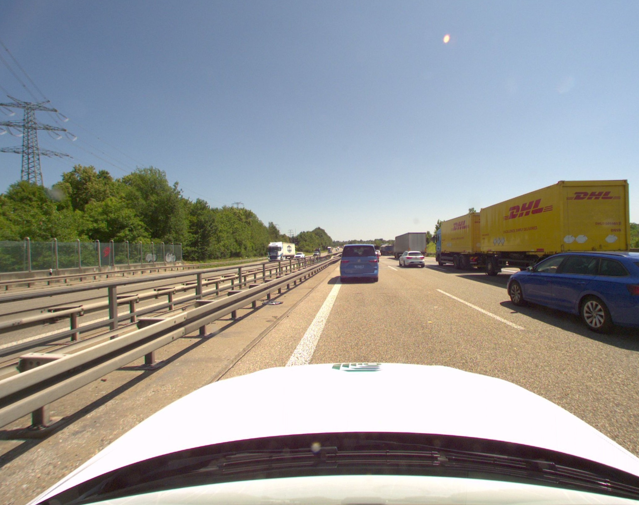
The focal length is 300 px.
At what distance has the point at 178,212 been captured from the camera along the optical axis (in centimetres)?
4511

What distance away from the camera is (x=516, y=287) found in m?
7.66

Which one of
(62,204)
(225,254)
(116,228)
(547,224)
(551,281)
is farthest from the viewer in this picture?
(225,254)

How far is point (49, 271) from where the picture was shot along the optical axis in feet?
82.3

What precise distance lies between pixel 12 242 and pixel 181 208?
20261 mm

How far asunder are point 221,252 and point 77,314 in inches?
2413

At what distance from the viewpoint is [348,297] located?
32.5ft

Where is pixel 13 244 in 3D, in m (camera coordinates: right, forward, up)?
(-24.94, 27.98, 0.63)

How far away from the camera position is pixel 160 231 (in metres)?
44.9

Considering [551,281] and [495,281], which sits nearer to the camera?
[551,281]

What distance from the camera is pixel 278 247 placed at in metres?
63.9

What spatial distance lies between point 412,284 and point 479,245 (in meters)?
8.82

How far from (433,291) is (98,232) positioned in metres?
40.7

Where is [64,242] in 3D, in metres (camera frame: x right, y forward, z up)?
(-23.46, 31.09, 0.90)

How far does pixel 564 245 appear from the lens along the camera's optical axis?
1017 centimetres

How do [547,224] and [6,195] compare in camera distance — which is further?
[6,195]

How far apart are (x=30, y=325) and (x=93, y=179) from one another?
51.0 meters

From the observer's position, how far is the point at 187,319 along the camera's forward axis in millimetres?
4316

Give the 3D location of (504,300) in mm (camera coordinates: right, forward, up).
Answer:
(5483, 8368, -1417)

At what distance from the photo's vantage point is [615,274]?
465cm

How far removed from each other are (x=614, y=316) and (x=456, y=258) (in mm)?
18900

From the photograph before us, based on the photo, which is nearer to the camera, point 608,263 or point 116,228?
point 608,263

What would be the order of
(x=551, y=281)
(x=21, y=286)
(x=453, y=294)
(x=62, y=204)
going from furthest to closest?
(x=62, y=204), (x=21, y=286), (x=453, y=294), (x=551, y=281)
